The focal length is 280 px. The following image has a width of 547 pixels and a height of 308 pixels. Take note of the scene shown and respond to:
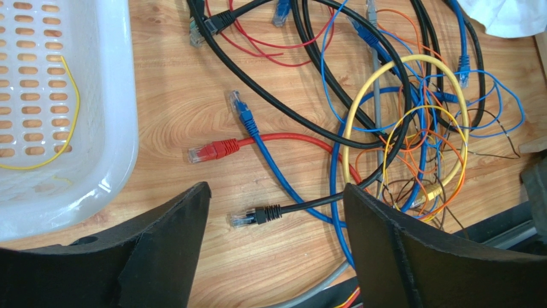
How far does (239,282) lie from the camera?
0.236m

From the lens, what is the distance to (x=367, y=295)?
10.9 centimetres

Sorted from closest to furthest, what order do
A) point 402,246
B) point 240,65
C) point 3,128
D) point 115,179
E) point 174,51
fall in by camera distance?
point 402,246, point 115,179, point 3,128, point 174,51, point 240,65

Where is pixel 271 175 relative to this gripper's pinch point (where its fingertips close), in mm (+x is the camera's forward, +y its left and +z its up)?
(110, 5, 2)

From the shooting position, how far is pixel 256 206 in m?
0.250

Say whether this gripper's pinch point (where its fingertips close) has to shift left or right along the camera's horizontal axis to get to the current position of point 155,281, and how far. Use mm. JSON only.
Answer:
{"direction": "left", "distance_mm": 37}

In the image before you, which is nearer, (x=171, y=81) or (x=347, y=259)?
(x=171, y=81)

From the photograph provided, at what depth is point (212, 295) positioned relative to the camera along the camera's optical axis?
0.226 m

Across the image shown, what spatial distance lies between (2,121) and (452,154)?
45.2 centimetres

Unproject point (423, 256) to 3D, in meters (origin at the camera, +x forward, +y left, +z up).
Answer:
(0.068, -0.036, -0.025)

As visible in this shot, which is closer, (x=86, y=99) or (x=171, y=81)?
(x=86, y=99)

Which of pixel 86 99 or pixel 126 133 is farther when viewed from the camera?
pixel 86 99

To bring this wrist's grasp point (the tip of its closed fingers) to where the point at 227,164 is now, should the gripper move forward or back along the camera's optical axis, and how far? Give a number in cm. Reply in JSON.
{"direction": "forward", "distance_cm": 9.6}

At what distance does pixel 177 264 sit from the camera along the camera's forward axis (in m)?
0.103

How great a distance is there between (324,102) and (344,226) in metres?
0.128

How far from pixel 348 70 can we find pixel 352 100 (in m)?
0.047

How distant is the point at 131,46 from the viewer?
0.129 metres

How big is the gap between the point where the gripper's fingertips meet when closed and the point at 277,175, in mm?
104

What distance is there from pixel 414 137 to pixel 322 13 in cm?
17.4

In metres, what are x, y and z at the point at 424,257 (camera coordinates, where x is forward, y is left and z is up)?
(0.067, -0.036, -0.025)

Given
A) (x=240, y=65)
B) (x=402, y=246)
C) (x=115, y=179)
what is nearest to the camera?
(x=402, y=246)

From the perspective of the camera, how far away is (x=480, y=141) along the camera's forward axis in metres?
0.390

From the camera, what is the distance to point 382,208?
10.5cm

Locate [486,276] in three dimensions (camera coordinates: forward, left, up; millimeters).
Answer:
(48, -37, -21)

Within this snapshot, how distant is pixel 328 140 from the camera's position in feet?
0.946

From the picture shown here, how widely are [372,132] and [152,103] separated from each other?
0.703ft

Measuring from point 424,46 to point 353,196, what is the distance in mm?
326
